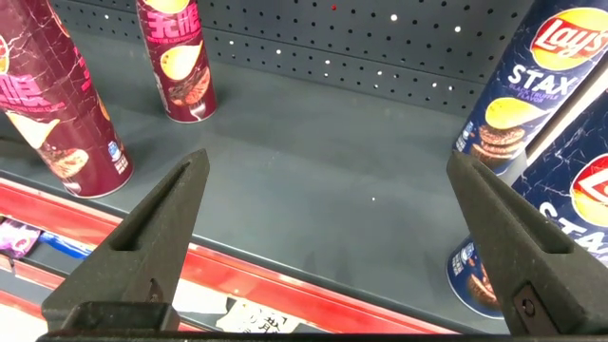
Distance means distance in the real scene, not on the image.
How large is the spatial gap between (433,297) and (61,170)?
33.3 cm

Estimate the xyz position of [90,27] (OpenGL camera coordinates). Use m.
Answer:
(-0.357, 0.246, -0.528)

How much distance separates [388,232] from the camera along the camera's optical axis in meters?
0.297

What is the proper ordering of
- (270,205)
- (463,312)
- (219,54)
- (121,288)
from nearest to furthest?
(121,288) → (463,312) → (270,205) → (219,54)

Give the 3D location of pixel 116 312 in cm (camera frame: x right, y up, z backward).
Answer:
(-3.6, -2.7, -6.1)

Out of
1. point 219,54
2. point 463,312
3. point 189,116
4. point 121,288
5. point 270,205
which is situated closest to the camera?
point 121,288

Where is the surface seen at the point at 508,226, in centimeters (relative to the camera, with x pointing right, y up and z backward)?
(5.7, -1.5, -8.7)

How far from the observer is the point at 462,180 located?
0.377 feet

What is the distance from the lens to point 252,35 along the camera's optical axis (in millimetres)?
446

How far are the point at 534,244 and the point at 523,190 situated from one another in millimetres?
135

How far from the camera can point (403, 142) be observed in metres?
0.387

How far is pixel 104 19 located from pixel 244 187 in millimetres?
415

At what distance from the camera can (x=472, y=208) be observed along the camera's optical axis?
108 millimetres

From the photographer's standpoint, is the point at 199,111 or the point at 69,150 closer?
the point at 69,150

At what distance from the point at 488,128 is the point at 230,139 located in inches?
11.15

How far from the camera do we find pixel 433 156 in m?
0.374

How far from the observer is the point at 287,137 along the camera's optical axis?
1.257 ft

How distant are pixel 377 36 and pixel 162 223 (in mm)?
383

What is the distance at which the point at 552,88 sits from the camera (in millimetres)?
271

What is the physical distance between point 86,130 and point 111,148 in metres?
0.032

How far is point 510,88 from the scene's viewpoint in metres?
0.288

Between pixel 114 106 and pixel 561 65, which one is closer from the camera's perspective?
pixel 561 65

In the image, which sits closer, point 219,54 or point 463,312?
point 463,312
